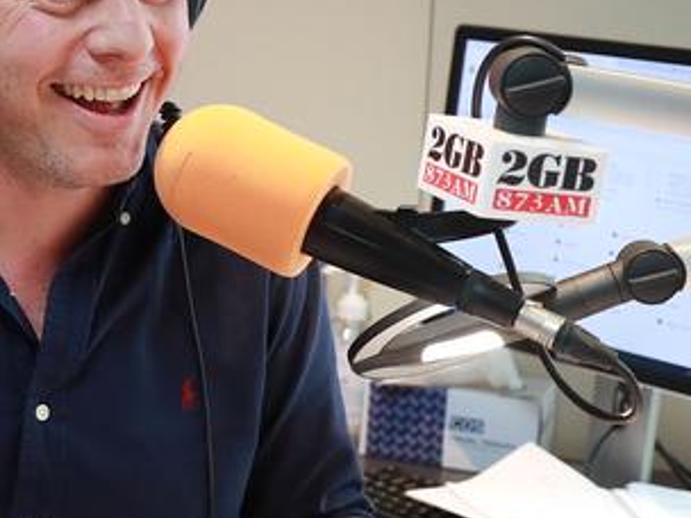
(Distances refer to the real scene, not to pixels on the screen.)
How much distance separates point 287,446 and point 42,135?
0.39 m

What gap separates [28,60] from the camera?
4.65ft

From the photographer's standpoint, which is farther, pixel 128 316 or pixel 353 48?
pixel 353 48

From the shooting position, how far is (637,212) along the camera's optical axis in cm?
195

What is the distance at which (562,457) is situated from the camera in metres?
2.19

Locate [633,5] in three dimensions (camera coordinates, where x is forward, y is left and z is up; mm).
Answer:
(2141, -348, 308)

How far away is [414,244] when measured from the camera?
1017 millimetres

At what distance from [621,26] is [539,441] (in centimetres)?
52

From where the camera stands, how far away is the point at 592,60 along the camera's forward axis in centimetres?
197

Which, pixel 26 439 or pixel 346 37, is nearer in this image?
pixel 26 439

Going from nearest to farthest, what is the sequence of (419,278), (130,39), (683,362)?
1. (419,278)
2. (130,39)
3. (683,362)

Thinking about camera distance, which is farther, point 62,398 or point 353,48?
point 353,48

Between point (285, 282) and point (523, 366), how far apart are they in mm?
662

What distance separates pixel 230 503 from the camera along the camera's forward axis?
1567 mm

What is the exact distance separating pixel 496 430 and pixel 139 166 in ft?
2.37

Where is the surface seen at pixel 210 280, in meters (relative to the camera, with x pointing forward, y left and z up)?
(1.57, 0.12, -0.02)

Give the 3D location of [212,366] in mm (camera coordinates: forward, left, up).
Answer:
(1551, 119, -97)

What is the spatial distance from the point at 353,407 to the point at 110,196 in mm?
695

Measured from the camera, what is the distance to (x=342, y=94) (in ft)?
7.55

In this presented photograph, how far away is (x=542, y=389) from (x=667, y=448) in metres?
0.19

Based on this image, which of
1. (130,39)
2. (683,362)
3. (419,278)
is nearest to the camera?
(419,278)

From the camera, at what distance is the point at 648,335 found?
1.98 meters

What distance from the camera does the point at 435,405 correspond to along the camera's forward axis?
2.08m
